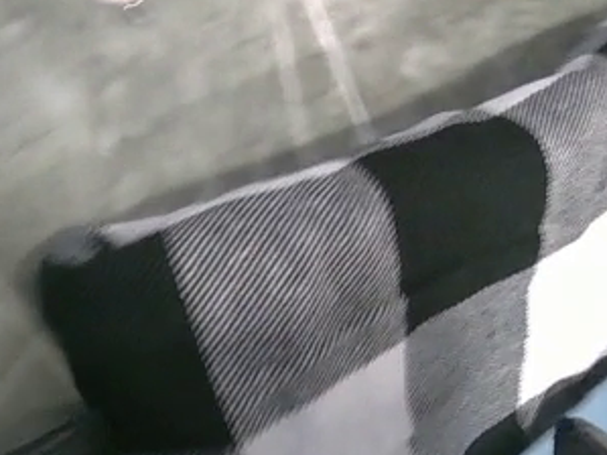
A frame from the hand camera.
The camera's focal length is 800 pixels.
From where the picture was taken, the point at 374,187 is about 141 mm away.
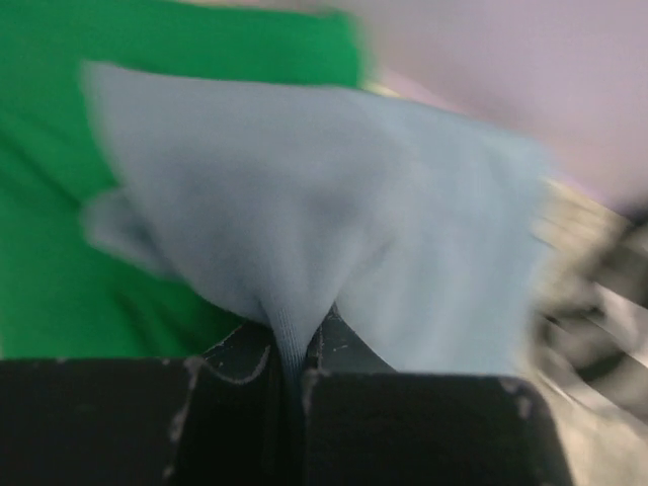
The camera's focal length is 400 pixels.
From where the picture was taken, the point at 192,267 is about 162 mm away.
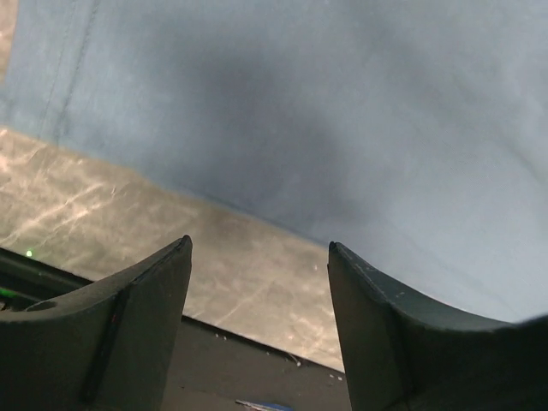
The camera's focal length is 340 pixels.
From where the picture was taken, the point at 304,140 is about 158 mm away.
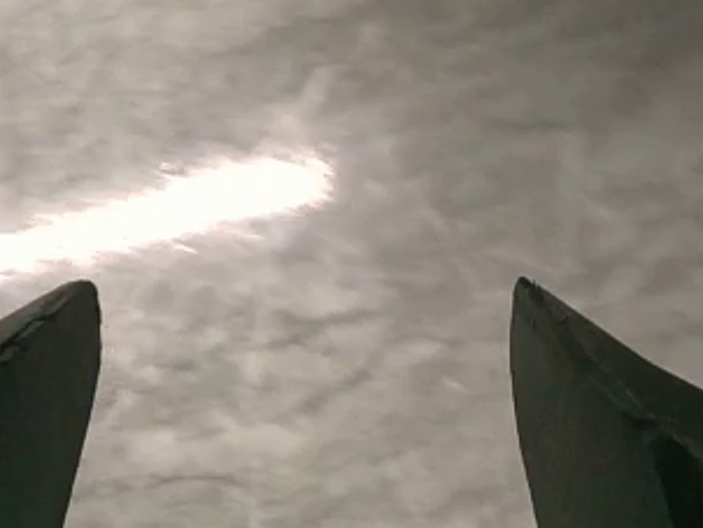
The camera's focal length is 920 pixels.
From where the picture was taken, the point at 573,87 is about 202 mm away.
